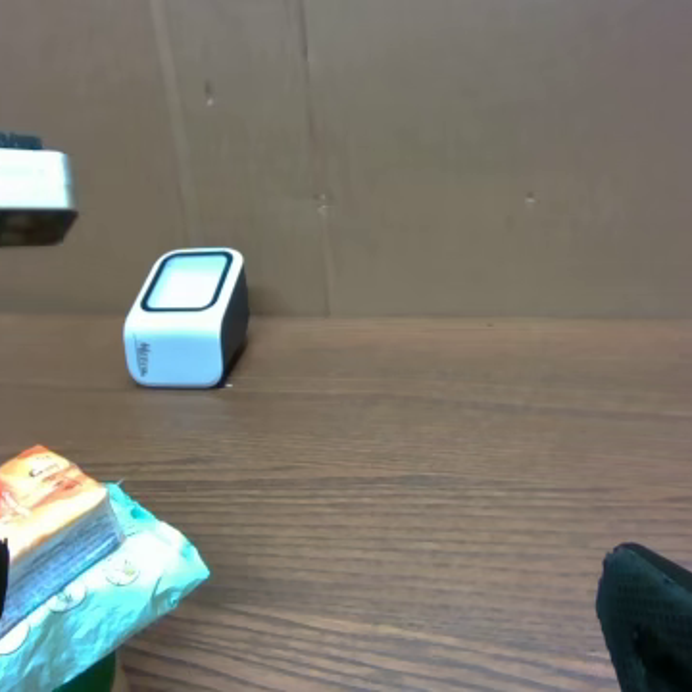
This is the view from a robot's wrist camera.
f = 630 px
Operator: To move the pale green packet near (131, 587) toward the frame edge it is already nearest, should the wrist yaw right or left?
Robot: Right.
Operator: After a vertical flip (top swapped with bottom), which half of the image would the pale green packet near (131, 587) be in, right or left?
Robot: Left.
